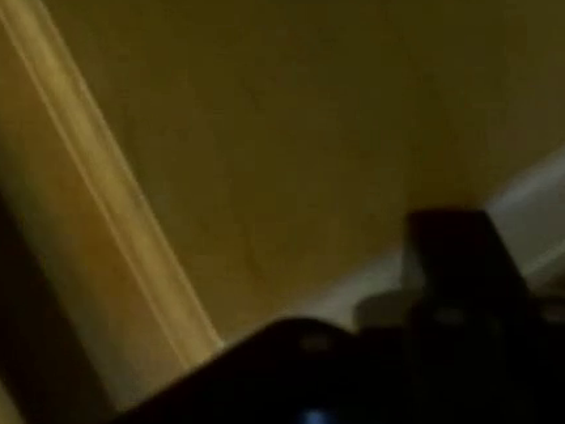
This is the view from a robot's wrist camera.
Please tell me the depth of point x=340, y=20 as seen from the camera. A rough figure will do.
The distance between the lens and point x=340, y=20 is 17 centimetres.
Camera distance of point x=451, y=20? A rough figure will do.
Judging by eye, point x=451, y=20 is 17 centimetres from the camera.
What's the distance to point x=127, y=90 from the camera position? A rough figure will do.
Point x=127, y=90 lies at roughly 15 centimetres from the camera.
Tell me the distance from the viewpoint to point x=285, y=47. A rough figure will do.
Point x=285, y=47 is at a depth of 16 centimetres.
